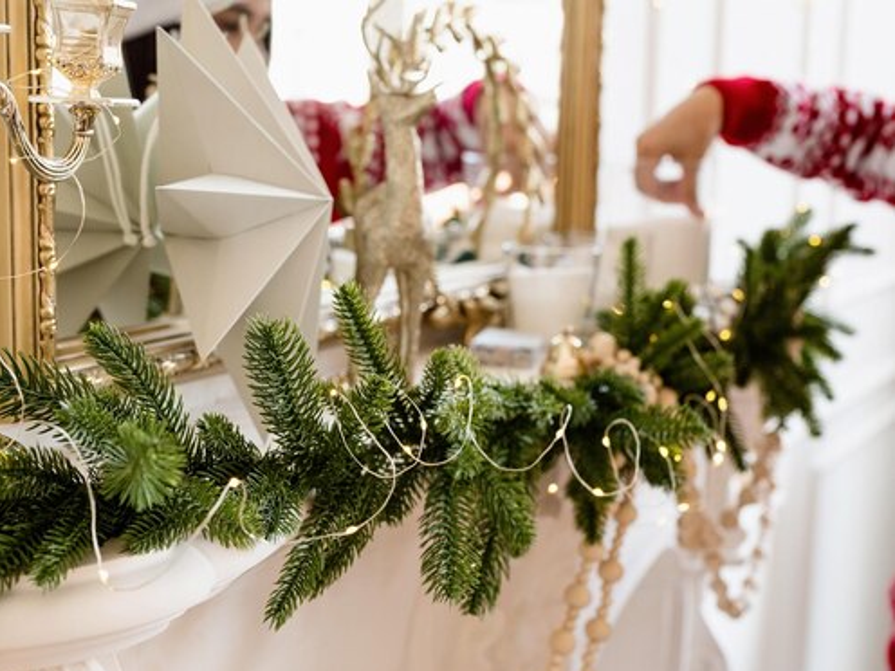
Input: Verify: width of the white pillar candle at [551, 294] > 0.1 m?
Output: No.
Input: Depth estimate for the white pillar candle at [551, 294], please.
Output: About 2.13 m.
